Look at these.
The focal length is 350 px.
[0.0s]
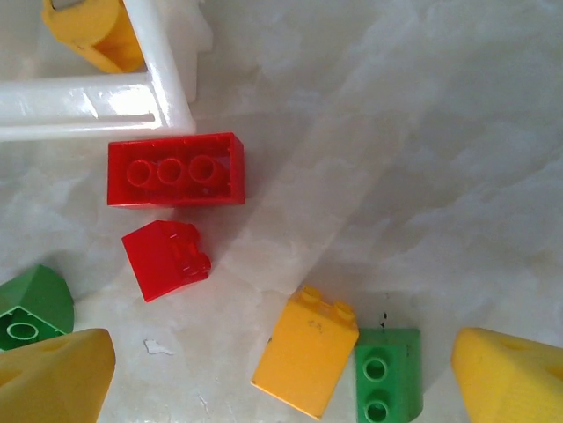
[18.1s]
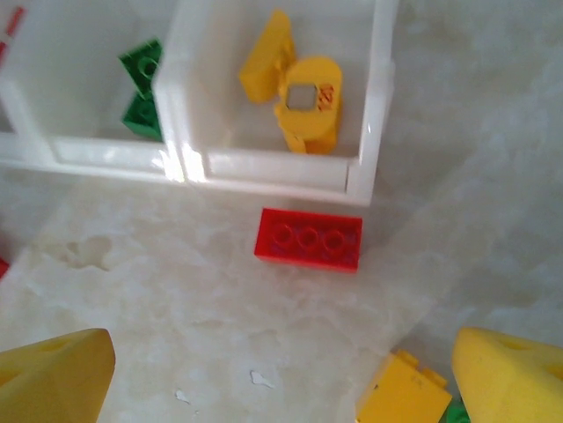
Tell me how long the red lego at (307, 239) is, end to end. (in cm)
6.4 cm.

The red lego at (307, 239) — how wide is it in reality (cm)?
3.3 cm.

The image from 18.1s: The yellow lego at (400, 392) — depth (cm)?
17.1 cm.

